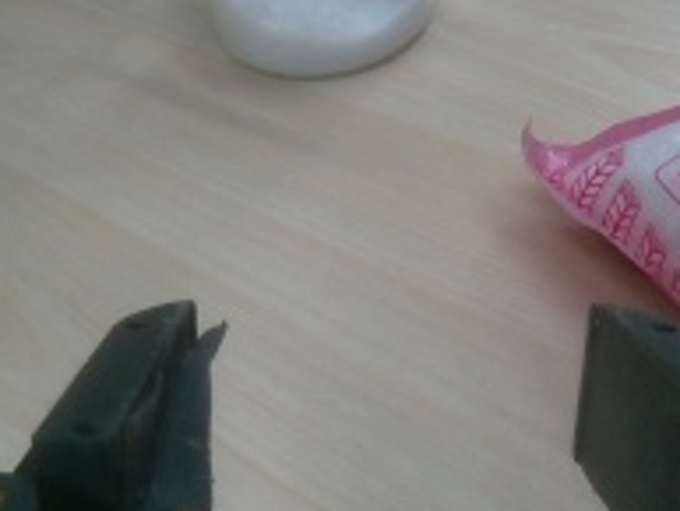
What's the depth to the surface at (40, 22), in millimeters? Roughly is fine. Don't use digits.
three hundred nine millimetres
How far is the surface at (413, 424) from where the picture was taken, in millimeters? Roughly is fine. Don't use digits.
one hundred seventy-one millimetres
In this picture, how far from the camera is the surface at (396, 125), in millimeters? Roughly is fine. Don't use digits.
two hundred forty-four millimetres
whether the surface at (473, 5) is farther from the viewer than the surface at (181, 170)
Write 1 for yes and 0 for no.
1
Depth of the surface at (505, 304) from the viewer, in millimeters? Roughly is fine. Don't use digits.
one hundred ninety-one millimetres
